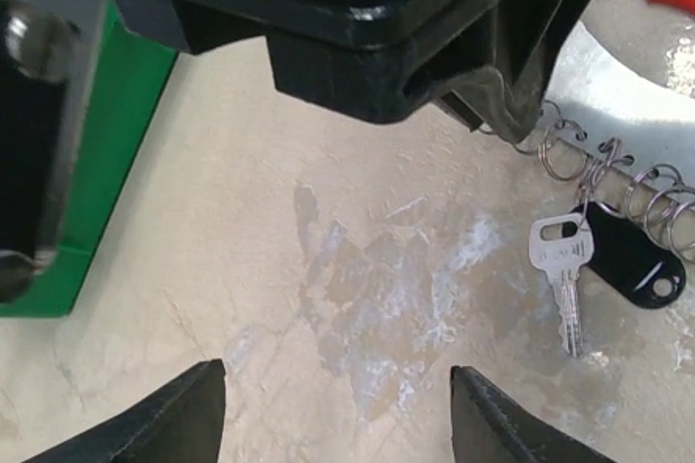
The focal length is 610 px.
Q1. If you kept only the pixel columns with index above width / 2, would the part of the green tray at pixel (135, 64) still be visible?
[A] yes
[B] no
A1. B

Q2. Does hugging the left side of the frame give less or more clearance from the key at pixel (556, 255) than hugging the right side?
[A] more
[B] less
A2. A

